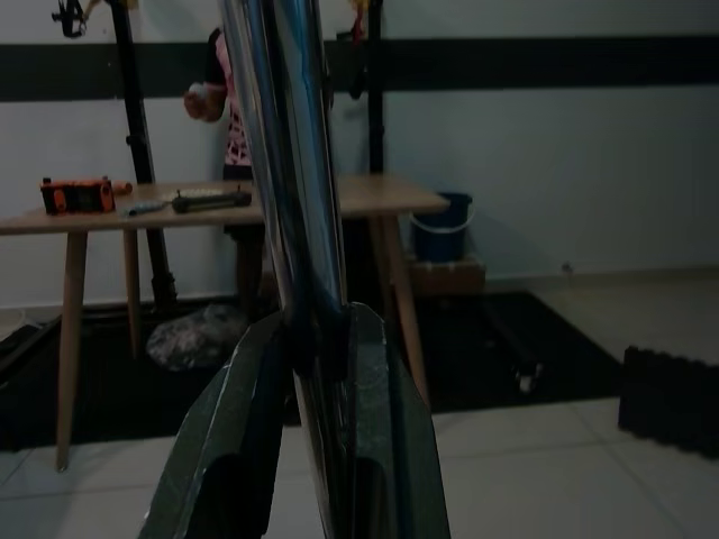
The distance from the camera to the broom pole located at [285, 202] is 0.086 meters.
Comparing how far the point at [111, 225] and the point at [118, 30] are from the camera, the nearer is the point at [111, 225].
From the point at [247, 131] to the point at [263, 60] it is 0.013 meters.
